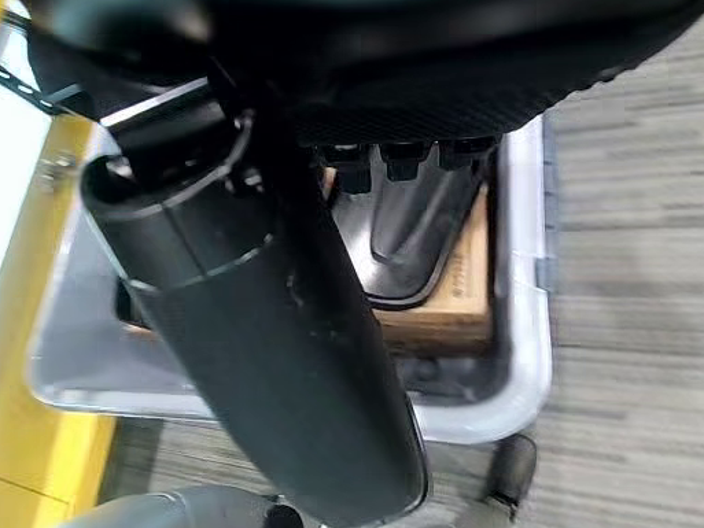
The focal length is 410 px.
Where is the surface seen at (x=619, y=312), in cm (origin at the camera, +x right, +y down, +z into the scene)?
(44.5, 8.0, 68.6)

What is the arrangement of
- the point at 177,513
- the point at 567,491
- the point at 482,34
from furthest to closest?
the point at 567,491
the point at 177,513
the point at 482,34

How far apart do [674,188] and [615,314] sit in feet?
0.817

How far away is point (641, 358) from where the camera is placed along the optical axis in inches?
25.67

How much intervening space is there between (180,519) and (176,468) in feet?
2.011

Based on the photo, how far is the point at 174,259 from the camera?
55mm

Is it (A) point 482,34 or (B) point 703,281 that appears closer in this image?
(A) point 482,34

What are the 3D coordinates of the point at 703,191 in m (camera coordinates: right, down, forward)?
(0.595, -0.123, 0.707)

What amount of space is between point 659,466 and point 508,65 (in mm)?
769

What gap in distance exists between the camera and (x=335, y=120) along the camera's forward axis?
0.219 ft

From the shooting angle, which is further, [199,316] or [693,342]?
[693,342]

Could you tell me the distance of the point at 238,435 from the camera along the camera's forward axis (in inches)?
2.82

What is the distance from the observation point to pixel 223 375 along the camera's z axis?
0.064 meters

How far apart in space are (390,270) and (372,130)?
318 millimetres

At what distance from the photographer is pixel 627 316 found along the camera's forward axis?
0.679m

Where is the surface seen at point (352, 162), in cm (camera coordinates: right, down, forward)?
(0.0, -2.7, 11.3)

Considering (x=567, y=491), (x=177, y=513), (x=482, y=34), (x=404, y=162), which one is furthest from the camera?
(x=567, y=491)

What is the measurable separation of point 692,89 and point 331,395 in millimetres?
1006

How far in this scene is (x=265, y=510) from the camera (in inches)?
18.33

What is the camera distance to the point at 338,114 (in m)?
0.065

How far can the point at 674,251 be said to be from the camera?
0.690 meters

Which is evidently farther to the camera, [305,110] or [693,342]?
[693,342]

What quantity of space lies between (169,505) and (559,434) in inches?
22.75
